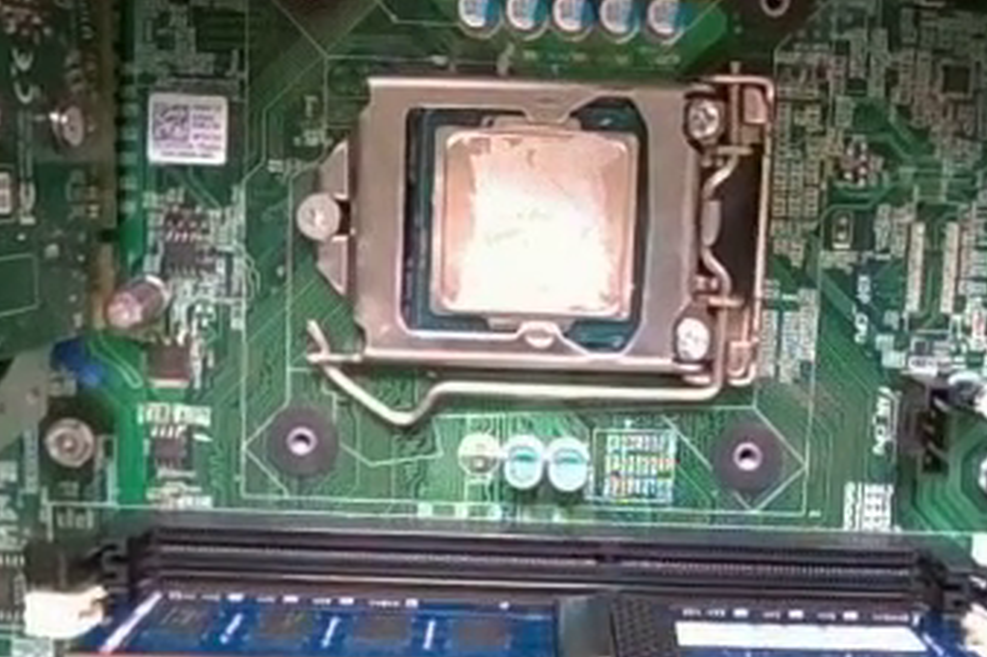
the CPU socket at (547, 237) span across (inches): 2.0
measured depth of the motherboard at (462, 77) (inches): 7.2
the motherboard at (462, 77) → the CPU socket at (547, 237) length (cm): 2.9
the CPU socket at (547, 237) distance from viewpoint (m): 0.186
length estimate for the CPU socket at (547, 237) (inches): 2.9
